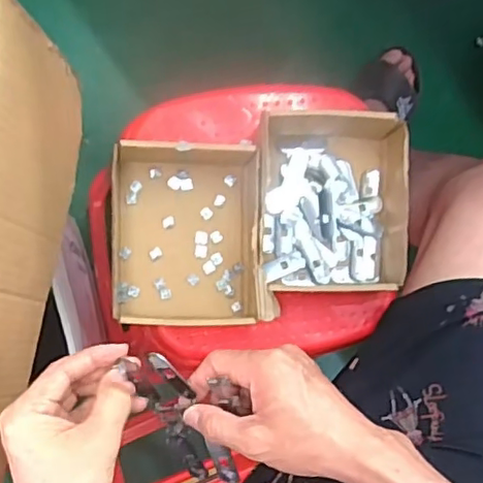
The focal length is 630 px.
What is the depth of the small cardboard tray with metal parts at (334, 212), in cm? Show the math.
Edges: (333, 111), (333, 290)
Physical size ~ 17.5 cm
Apparent size = 290 - 111 = 179 px
Depth = focal length * physical size / apparent size = 630 * 17.5 / 179 = 61.6 cm
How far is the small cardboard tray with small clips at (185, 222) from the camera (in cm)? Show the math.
Edges: (185, 143), (185, 326)
Physical size ~ 17.3 cm
Apparent size = 326 - 143 = 183 px
Depth = focal length * physical size / apparent size = 630 * 17.3 / 183 = 59.6 cm
